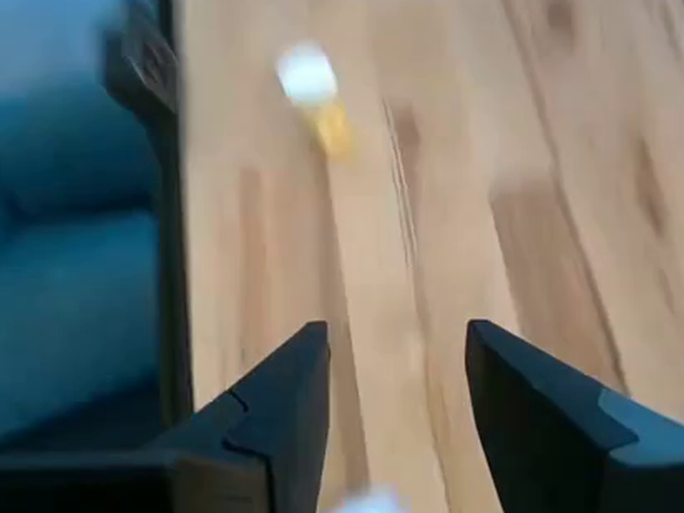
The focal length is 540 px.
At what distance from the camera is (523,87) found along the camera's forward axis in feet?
1.03

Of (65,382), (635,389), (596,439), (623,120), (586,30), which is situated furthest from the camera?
(65,382)

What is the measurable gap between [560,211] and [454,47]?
0.12 metres

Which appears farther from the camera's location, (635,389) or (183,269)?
(183,269)

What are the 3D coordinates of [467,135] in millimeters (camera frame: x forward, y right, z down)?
(314, 74, -71)

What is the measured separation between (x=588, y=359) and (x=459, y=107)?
6.32 inches

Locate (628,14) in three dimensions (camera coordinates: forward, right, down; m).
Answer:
(0.311, 0.170, -0.144)

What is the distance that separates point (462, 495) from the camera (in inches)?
10.29

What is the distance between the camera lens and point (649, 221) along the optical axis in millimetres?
275

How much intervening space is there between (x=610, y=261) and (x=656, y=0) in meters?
0.16

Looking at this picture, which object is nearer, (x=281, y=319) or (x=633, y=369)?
(x=633, y=369)

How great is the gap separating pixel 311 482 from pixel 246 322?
236 millimetres

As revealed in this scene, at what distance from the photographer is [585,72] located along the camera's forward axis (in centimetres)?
30.7

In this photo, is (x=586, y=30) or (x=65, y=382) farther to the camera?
(x=65, y=382)

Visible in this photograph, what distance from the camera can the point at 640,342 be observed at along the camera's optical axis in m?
0.26

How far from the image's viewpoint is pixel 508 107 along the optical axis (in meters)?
0.31

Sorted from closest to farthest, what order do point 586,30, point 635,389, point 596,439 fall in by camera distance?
1. point 596,439
2. point 635,389
3. point 586,30

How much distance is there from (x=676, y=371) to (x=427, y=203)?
0.495 ft

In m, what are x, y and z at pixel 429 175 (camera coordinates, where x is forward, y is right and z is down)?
(0.312, 0.051, -0.047)

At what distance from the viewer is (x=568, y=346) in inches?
10.56

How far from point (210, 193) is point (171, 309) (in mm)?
77

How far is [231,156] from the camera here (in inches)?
13.77

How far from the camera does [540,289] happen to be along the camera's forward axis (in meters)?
0.28
